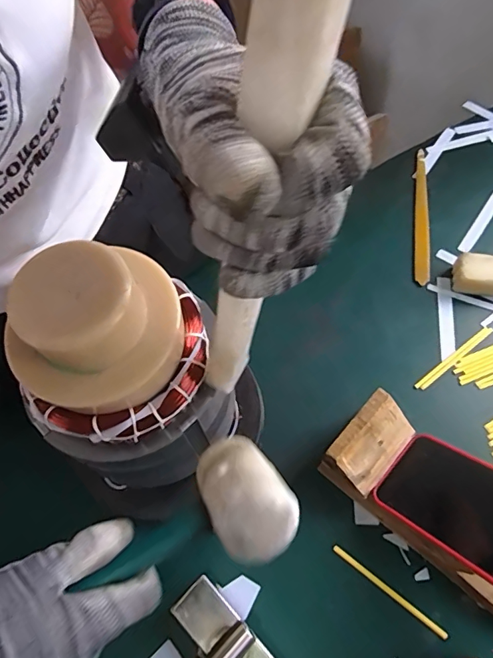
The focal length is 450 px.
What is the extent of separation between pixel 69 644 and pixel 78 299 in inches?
6.91

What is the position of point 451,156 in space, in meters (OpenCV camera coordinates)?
(0.279, -0.235, 0.611)

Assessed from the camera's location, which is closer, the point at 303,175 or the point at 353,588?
the point at 303,175

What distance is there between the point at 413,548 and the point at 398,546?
0.044ft

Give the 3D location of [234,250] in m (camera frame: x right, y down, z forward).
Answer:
(-0.005, -0.031, 0.174)

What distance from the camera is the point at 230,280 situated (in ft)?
0.604

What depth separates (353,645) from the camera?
37.9 cm

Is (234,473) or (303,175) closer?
(303,175)

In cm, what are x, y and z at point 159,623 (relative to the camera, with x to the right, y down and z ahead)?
(-7.6, 25.7, 39.3)

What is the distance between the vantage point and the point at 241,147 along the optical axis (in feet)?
0.437

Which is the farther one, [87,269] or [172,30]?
[87,269]

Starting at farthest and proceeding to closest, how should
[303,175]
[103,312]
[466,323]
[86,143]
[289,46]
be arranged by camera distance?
1. [466,323]
2. [86,143]
3. [103,312]
4. [303,175]
5. [289,46]

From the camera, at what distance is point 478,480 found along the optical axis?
376mm

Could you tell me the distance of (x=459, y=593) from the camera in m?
0.388

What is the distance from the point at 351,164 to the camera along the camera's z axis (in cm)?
14.0

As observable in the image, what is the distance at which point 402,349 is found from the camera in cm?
49.3

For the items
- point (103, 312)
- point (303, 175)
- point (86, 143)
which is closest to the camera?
point (303, 175)

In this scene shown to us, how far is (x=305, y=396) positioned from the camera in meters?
0.480

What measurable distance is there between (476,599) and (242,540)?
10.42 inches

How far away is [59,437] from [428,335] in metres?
0.384

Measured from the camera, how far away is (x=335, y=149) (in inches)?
5.45

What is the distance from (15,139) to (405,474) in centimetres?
39.7

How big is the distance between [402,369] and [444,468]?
11.8cm
